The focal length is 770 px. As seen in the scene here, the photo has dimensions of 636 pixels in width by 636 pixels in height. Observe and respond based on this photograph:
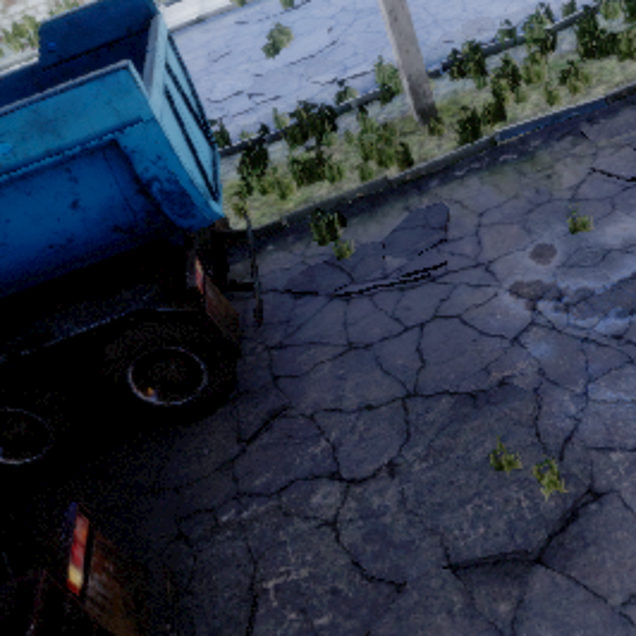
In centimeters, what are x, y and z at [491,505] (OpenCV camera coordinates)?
(132, 143, 555)

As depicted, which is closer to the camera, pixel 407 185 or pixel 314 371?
pixel 314 371

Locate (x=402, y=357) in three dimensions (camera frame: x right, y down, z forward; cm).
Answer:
(86, 41, 738)

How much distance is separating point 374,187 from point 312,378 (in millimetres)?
3487

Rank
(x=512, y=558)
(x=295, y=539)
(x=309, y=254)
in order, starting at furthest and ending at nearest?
(x=309, y=254)
(x=295, y=539)
(x=512, y=558)

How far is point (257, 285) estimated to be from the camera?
25.6 feet

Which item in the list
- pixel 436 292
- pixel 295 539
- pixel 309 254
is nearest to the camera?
pixel 295 539

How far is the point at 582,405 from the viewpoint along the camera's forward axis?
6065 mm

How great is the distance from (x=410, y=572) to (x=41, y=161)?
409cm

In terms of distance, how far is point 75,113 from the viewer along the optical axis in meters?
5.92

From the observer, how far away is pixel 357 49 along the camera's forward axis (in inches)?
582

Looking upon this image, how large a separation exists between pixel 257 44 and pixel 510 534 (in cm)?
1424

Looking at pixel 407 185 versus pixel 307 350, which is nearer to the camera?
pixel 307 350

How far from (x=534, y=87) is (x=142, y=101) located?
6.90 meters

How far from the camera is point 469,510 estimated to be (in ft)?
18.4

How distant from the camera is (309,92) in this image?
45.5 ft

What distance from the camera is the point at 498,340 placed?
7058mm

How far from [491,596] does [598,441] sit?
154cm

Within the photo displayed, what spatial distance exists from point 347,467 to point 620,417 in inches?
91.0

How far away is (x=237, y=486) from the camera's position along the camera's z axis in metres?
6.84

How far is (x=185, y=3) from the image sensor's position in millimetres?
22484

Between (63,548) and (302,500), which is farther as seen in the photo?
(302,500)

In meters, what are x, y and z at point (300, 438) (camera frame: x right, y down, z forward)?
(-0.13, 1.13, 7.02)
